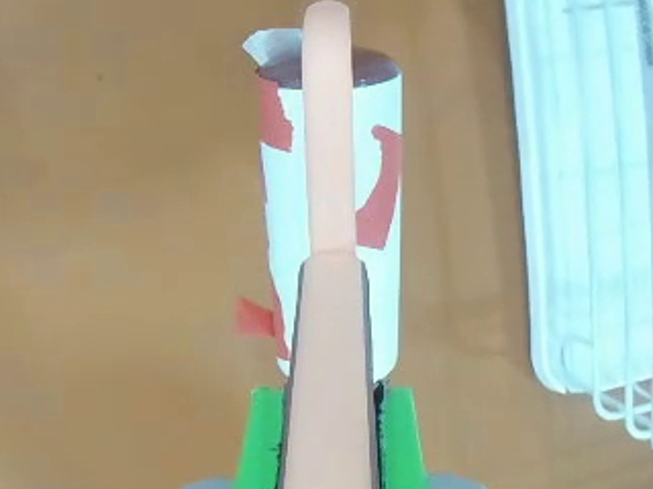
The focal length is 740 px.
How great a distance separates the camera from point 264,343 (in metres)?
0.418

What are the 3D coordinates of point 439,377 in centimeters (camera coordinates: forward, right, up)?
(44.2, 6.9, -8.1)

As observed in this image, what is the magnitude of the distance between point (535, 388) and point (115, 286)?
0.267 meters

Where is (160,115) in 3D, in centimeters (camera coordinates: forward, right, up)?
(38.7, -8.9, 6.9)

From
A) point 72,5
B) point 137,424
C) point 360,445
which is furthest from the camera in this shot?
point 137,424

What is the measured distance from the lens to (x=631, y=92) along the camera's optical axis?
43.8 centimetres

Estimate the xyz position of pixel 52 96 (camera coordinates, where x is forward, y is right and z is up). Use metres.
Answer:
(0.373, -0.147, 0.079)

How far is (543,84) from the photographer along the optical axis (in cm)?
42.2

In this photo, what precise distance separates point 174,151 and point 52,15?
10.1 cm

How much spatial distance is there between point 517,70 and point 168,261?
0.227m

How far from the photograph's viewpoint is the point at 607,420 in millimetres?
472

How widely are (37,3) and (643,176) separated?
380 millimetres

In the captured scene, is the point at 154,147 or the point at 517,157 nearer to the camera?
the point at 154,147

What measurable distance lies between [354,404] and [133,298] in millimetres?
287

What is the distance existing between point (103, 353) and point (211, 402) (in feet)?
0.223

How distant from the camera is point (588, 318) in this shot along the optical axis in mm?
454

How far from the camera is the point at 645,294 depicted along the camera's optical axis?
18.15 inches

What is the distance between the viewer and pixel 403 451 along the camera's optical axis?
0.434ft

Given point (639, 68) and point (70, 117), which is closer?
point (70, 117)

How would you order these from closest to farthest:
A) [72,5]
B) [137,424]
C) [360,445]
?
[360,445] → [72,5] → [137,424]

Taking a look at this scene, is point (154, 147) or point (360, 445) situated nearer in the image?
point (360, 445)

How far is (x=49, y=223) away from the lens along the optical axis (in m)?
0.383

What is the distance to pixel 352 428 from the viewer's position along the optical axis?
0.129 metres
